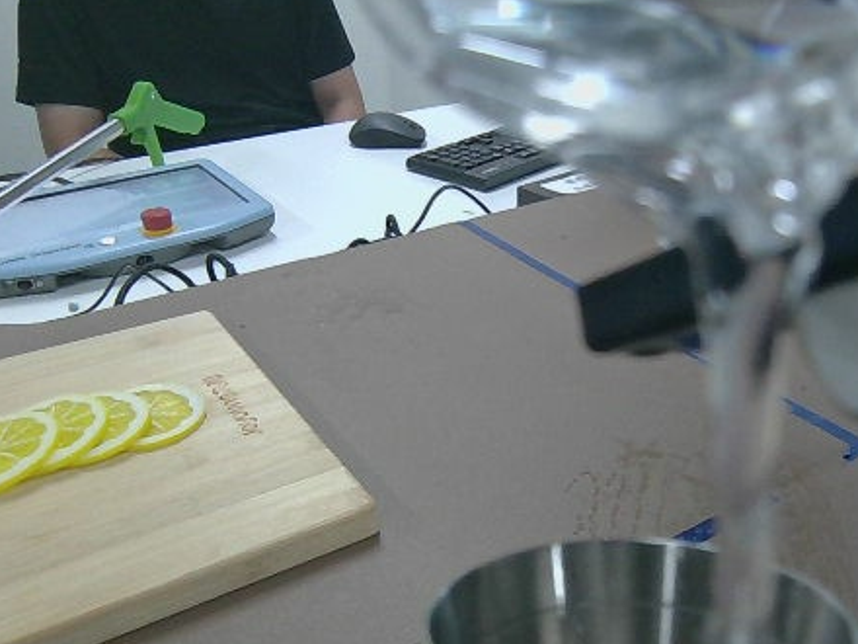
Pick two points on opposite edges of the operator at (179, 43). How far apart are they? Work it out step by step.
Real span ≈ 50.1 cm
Endpoints: (18, 51), (345, 36)
Apparent span = √((345 - 18)² + (51 - 36)²) = 327 px
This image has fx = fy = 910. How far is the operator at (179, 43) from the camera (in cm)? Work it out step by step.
Distance = focal length × real span / apparent span = 910 × 50.1 / 327 = 139.4 cm
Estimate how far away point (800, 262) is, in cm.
9.2
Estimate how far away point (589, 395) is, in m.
0.516
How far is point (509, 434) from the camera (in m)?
0.482
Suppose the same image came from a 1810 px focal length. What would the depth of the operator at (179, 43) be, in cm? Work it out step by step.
Distance = focal length × real span / apparent span = 1810 × 50.1 / 327 = 277.3 cm
